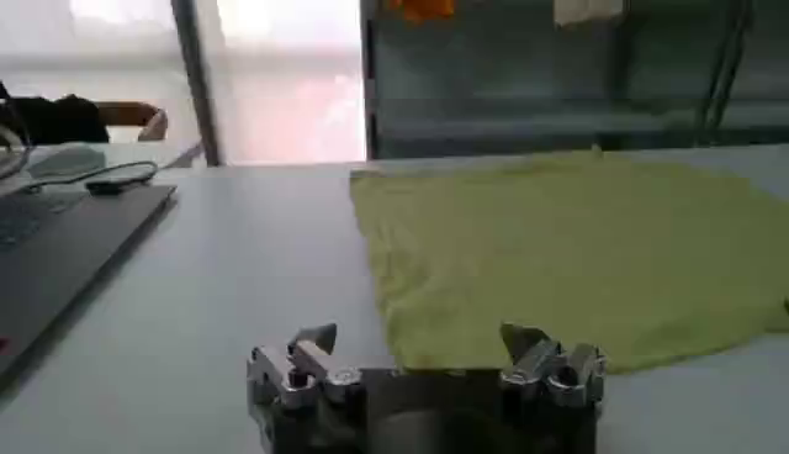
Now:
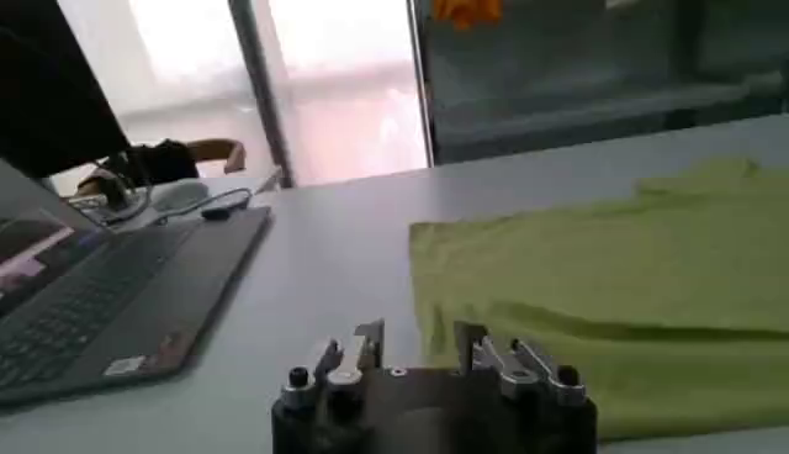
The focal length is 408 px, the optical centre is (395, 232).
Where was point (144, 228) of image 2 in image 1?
[7, 196]
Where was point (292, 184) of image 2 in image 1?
[220, 162]
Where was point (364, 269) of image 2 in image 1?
[271, 270]
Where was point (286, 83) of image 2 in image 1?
[222, 52]
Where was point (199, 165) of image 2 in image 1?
[109, 129]
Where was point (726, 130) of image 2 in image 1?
[653, 156]
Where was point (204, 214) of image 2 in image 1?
[88, 186]
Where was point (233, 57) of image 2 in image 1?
[164, 17]
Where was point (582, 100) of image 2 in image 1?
[523, 111]
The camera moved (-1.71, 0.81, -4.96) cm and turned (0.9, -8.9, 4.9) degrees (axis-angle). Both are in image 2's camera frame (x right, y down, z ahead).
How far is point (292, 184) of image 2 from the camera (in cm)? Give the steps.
Match in image 1: (220, 162)
Lens distortion: small
Corrected for the turn = (220, 162) rotated by (-0.9, 8.9, -4.9) degrees = (286, 184)
Parallax in x = 286 − 292 = -6 px, too small to triangulate
Depth ≈ 195.8 cm
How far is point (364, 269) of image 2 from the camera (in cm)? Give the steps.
Match in image 1: (271, 270)
Lens distortion: small
Corrected for the turn = (271, 270) rotated by (-0.9, 8.9, -4.9) degrees = (341, 283)
Parallax in x = 341 − 364 = -23 px
Pixels from centre = 341 − 395 = -54 px
Depth = (focal length × move right − pixels from centre × move ahead) / parallax = (408 × (-1.71) − (-54) × (-4.96)) / (-23) = (-697.68 − 267.84) / (-23) = -965.52 / (-23) = 42.0 cm
